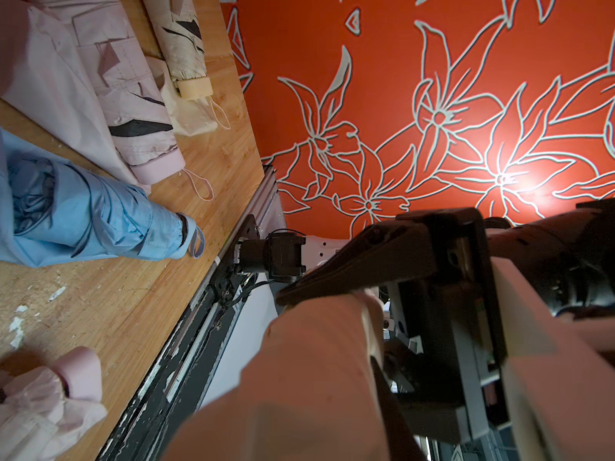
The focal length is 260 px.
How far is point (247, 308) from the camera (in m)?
0.566
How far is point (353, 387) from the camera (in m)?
0.066
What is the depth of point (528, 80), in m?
0.572
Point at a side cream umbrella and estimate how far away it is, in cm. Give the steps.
Position in the image: (180, 43)
Opposite edges: (162, 53), (201, 39)
Size in pixels = √((201 − 162)² + (53 − 39)²) = 41 px
Actual size ≈ 5.3 cm
Depth = focal length × actual size ÷ size in pixels = 260 × 5.3 ÷ 41 = 33.6 cm
